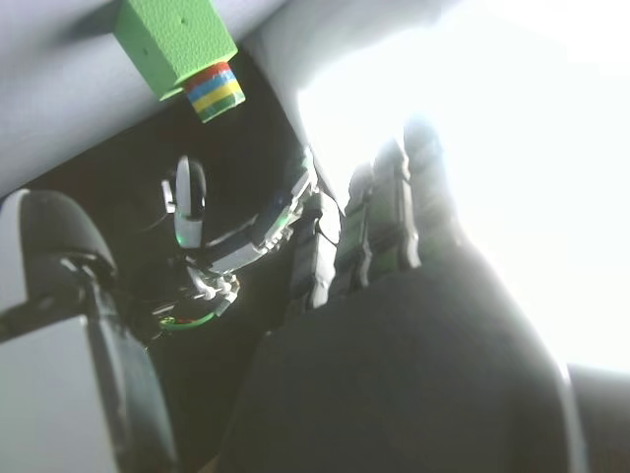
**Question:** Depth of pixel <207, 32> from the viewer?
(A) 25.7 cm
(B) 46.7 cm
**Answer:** A

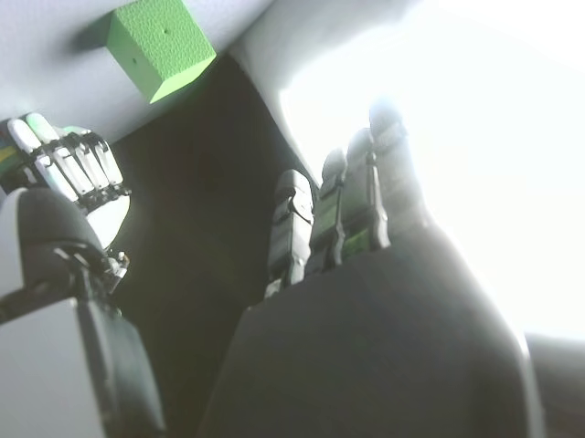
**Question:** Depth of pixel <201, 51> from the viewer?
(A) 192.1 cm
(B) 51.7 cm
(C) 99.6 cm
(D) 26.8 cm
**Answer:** D

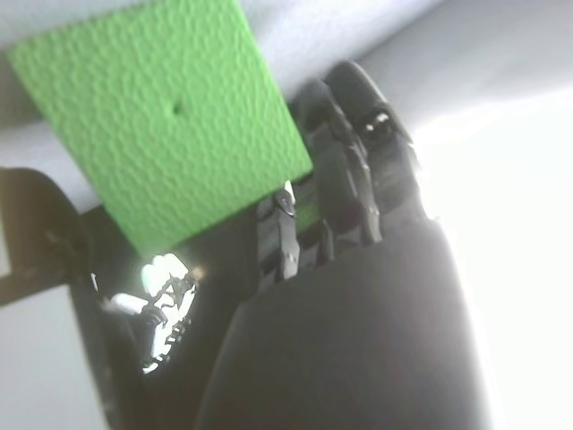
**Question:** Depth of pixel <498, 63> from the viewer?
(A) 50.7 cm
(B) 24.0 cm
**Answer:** B

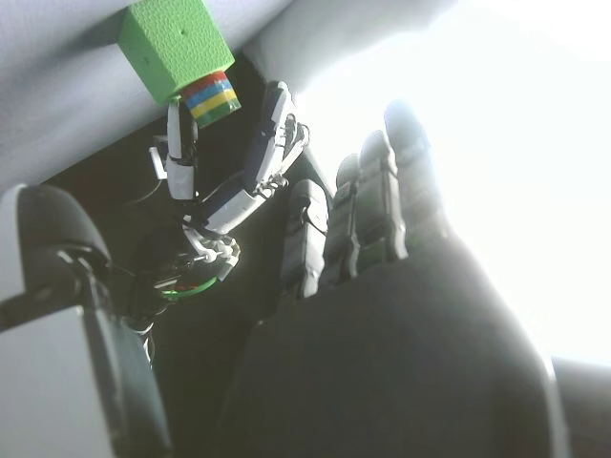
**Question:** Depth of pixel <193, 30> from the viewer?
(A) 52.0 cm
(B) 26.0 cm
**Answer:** B

